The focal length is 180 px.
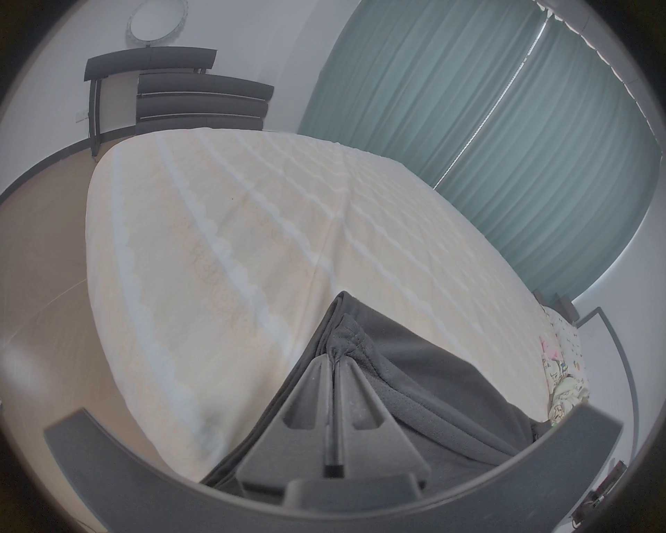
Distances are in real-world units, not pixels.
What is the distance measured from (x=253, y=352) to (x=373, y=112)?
1998 mm

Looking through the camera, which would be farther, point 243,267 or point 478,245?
point 478,245

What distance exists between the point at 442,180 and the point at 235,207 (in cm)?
163.0

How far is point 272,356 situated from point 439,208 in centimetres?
77.7

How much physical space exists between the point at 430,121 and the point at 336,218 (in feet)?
5.368

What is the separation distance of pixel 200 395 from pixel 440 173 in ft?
5.729

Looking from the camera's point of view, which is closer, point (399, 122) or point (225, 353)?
point (225, 353)

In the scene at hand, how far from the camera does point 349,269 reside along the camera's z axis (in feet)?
0.643

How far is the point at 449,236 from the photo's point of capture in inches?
17.97

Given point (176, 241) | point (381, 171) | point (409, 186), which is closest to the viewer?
point (176, 241)

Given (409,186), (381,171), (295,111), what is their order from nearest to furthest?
(381,171), (409,186), (295,111)

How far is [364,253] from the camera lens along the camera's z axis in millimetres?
226

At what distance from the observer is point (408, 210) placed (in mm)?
419

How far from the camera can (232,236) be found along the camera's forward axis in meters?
0.154

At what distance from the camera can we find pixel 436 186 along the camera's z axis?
4.333ft

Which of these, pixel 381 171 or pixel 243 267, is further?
pixel 381 171

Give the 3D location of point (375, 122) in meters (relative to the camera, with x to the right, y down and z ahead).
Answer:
(0.409, -1.343, 1.389)

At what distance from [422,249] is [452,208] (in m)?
0.835

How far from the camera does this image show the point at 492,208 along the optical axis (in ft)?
3.621

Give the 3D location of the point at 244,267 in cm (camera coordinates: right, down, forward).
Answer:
(-7.2, 0.1, 14.1)

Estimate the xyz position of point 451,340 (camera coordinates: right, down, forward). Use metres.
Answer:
(0.151, 0.094, 0.193)

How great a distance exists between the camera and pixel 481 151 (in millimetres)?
986

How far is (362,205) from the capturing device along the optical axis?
316mm
